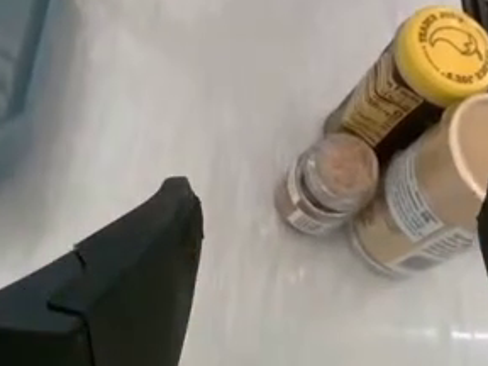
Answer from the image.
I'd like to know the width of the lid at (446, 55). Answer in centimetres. 4.5 cm
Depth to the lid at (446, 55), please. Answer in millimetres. 246 mm
